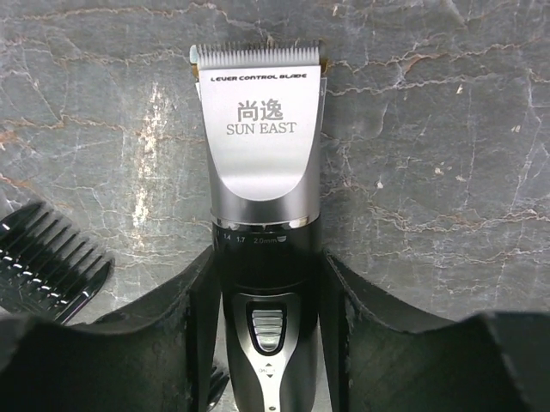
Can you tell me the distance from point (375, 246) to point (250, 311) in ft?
0.222

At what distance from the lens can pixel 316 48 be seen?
105 millimetres

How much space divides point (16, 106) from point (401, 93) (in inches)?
6.01

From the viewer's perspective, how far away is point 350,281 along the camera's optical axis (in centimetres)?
10.0

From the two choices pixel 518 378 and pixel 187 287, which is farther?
pixel 187 287

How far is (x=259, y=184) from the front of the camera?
106 mm

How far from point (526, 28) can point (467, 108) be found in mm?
34

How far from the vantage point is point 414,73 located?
0.130m

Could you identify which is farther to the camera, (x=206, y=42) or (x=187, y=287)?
(x=206, y=42)

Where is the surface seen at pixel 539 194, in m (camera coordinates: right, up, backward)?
(0.118, 0.006, -0.147)

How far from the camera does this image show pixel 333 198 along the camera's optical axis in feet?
0.479

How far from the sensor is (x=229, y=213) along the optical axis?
111 millimetres

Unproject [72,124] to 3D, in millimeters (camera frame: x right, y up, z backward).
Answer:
(-81, 33, -134)

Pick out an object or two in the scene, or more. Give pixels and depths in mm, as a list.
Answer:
- black-and-silver clipper (267, 172): 105 mm

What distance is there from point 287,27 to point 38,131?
107mm

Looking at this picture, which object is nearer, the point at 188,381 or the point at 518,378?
the point at 518,378

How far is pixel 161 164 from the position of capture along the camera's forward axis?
0.140 m

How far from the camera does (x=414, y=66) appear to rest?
0.129 meters
